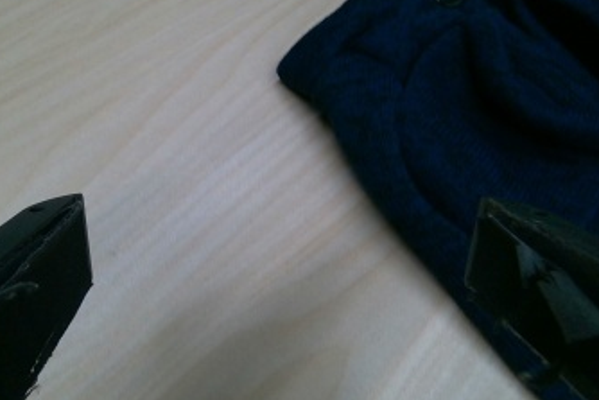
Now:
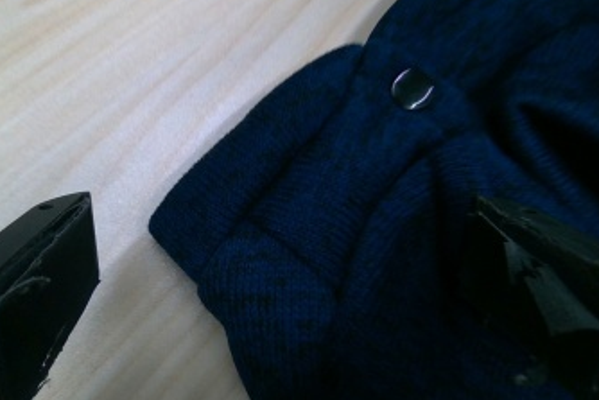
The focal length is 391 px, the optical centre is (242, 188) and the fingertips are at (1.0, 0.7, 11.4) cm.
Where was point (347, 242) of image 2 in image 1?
[409, 58]
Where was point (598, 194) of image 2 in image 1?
[578, 54]
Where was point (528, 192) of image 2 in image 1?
[526, 42]
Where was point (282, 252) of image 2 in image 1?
[369, 59]
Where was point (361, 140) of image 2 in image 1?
[416, 12]
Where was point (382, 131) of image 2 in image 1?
[429, 12]
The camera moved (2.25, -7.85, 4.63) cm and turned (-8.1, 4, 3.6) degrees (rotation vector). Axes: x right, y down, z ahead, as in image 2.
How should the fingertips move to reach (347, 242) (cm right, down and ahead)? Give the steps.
In image 1: (409, 58)
Lens distortion: small
Corrected for the turn = (409, 58) rotated by (8.1, -4, -3.6) degrees = (376, -12)
Disparity in y = -12 - 242 = -254 px
Pixels from centre = -12 - 188 = -200 px
Depth = (focal length * move down - pixels from centre * move ahead) / disparity = (391 * (-7.85) - (-200) * 4.63) / (-254) = (-3069.35 - (-926)) / (-254) = -2143.35 / (-254) = 8.4 cm
Right of the camera = (x - centre x) * depth / focal length = (347 - 242) * 8.4 / 391 = 2.3 cm
Down from the camera = (y - centre y) * depth / focal length = (242 - 188) * 8.4 / 391 = 1.2 cm
From the fingertips = (right, down, depth) - fingertips = (2.3, 1.2, 8.4) - (1.0, 0.7, 11.4) = (1.3, 0.5, -3.0) cm
Would the fingertips close on that exact spot? maybe
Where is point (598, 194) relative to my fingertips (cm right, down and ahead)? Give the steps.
In image 1: (578, 54)
Lens distortion: small
Corrected for the turn = (578, 54) rotated by (8.1, -4, -3.6) degrees = (542, -22)
Disparity in y = -22 - 194 = -216 px
Pixels from centre = -22 - 188 = -210 px
Depth = (focal length * move down - pixels from centre * move ahead) / disparity = (391 * (-7.85) - (-210) * 4.63) / (-216) = (-3069.35 - (-972.3)) / (-216) = -2097.05 / (-216) = 9.7 cm
Right of the camera ~ 9.0 cm
Down from the camera ~ 0.1 cm
From the fingertips = (right, down, depth) - fingertips = (9.0, 0.1, 9.7) - (1.0, 0.7, 11.4) = (8.0, -0.6, -1.7) cm
Would the fingertips close on that exact spot? no
